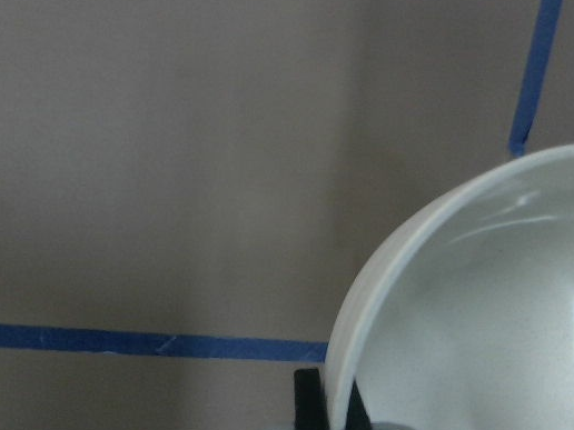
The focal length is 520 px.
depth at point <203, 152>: 0.203 m.
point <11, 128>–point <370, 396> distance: 0.171 m.
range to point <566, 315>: 0.209 m.
